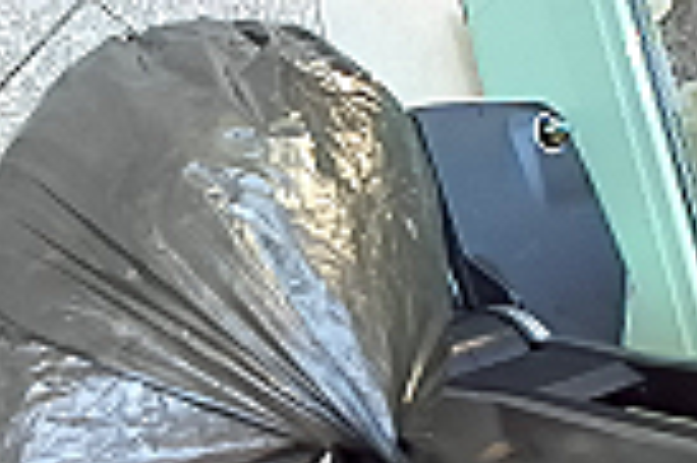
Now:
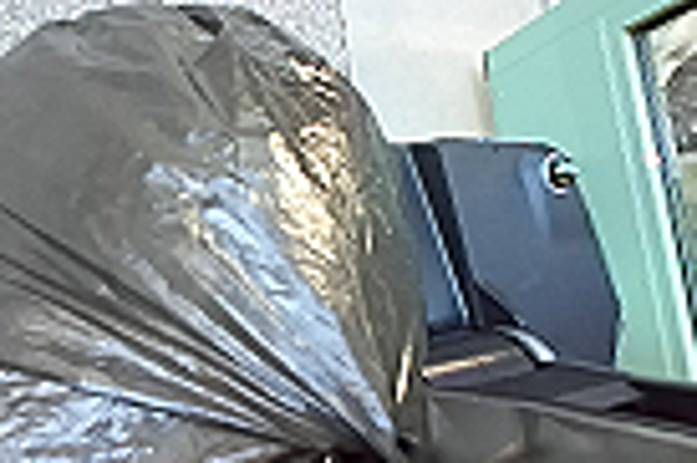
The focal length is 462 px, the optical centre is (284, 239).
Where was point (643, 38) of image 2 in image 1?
out of view
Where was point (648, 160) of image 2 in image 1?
[645, 103]
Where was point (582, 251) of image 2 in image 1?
[582, 213]
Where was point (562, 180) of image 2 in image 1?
[554, 139]
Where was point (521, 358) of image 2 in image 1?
[515, 339]
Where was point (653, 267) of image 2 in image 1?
[658, 216]
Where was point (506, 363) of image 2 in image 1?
[497, 347]
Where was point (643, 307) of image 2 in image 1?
[651, 264]
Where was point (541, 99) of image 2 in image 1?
[530, 49]
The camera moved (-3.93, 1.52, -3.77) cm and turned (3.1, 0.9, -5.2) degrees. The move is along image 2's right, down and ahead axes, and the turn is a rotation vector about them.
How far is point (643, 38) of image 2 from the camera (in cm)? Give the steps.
In image 1: out of view, so can't triangulate
Depth: about 73.2 cm
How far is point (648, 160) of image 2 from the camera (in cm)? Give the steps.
In image 1: (645, 103)
Lens distortion: small
With the camera's turn undone = (645, 103) rotated by (-3.1, -0.9, 5.2) degrees = (639, 163)
Shift in x = 639 - 648 = -9 px, too small to triangulate
Depth: about 71.3 cm
